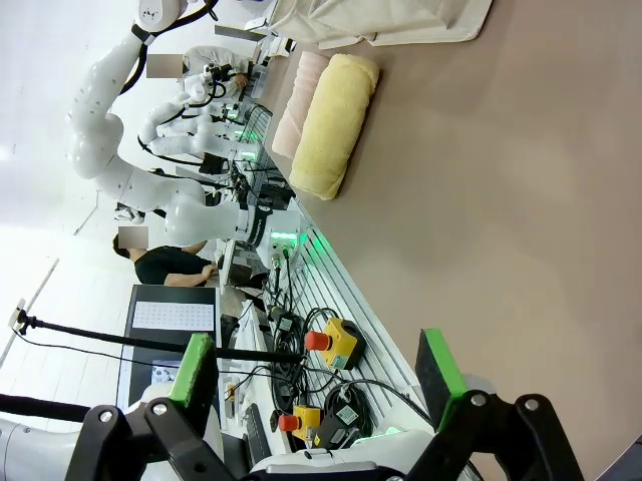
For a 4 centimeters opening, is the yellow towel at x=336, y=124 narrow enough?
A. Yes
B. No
B

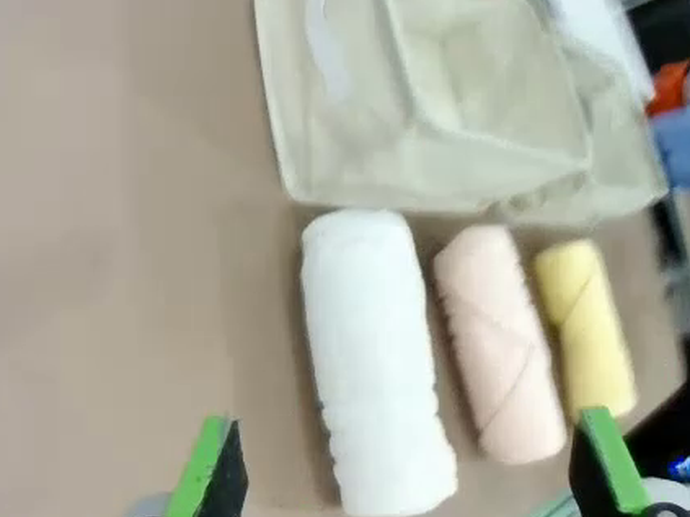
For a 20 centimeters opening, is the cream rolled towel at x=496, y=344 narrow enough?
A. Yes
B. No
A

